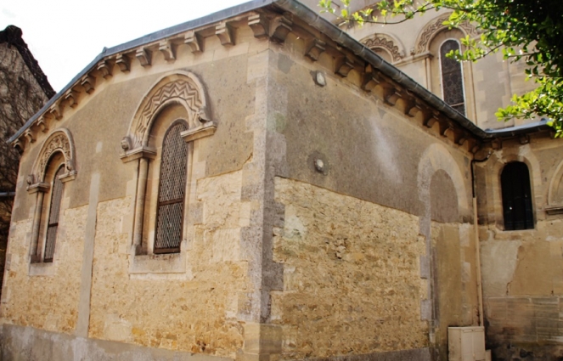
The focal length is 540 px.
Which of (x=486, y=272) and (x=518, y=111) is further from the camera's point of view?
(x=486, y=272)

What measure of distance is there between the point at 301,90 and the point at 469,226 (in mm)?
5029

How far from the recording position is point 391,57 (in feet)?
43.0

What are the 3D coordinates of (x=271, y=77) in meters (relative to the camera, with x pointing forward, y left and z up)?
(6.30, 0.12, 1.19)

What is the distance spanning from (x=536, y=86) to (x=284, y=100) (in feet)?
21.7

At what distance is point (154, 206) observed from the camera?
747 cm

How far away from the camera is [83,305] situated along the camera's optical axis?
8174 millimetres

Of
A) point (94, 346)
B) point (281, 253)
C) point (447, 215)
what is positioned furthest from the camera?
point (447, 215)

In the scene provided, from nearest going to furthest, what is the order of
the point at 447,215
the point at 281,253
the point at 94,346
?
the point at 281,253 → the point at 94,346 → the point at 447,215

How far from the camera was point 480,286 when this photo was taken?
390 inches

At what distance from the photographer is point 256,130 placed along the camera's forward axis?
614 centimetres

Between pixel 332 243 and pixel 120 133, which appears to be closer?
pixel 332 243

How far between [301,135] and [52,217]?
588cm

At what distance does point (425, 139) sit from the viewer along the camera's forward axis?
9182 mm

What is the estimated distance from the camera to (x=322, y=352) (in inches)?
248

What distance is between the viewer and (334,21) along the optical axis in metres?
14.1

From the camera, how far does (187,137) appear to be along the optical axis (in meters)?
6.92

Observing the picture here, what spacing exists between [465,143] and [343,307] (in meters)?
5.14

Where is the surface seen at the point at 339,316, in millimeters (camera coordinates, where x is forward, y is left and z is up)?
(6600, -702, -1651)

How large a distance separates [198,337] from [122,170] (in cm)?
301

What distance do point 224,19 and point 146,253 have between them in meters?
3.24

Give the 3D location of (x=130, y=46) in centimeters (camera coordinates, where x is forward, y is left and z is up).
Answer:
(777, 215, 191)
